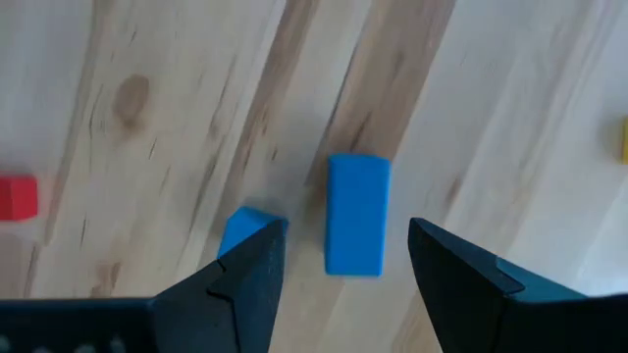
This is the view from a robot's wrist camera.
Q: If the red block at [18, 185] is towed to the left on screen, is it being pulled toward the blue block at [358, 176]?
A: No
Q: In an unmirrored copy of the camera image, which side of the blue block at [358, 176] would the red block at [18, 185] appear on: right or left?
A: Left
